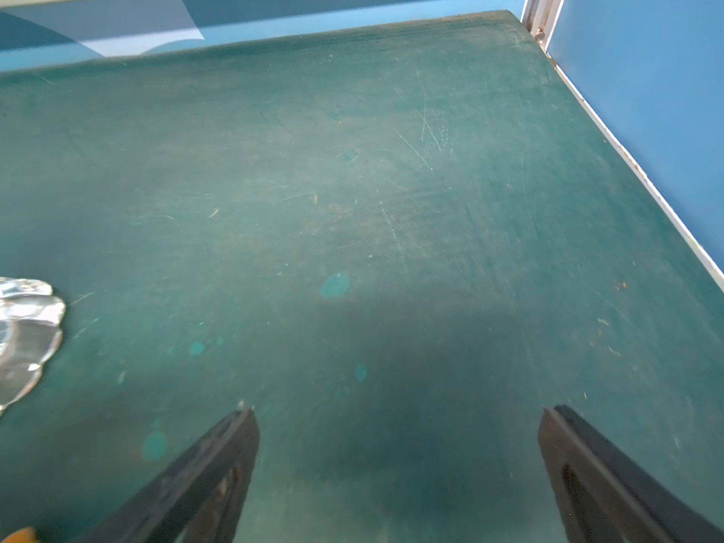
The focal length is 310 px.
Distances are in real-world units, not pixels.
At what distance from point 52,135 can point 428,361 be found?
1.260 feet

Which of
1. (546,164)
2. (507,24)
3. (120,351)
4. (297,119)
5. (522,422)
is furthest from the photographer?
(507,24)

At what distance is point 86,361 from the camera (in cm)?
19.7

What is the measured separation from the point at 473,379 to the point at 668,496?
0.113 m

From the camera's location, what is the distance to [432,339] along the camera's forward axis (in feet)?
0.602

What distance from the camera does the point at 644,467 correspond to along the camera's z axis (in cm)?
14.3

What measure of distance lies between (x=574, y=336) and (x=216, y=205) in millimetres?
265

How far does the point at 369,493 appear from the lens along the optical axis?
151 mm

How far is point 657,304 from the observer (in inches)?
7.04

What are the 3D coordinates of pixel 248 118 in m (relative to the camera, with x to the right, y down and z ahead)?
(-0.106, -0.136, 0.300)

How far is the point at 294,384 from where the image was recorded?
0.587 ft

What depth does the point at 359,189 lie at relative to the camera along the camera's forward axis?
24.6 centimetres

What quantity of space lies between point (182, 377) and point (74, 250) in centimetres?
13.4

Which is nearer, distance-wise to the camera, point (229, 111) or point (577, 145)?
point (577, 145)

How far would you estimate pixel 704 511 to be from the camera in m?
0.133

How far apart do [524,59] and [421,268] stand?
0.279m

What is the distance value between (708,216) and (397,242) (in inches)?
9.97

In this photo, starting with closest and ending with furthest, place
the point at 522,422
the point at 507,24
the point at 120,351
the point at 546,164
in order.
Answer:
the point at 522,422 → the point at 120,351 → the point at 546,164 → the point at 507,24

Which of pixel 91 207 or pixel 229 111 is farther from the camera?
pixel 229 111

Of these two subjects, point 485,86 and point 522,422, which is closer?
point 522,422

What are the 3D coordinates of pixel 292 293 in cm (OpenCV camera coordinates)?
(-4.4, 1.3, 20.6)

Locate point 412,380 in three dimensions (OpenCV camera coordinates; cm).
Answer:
(2.9, 5.7, 17.3)

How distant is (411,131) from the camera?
275 millimetres
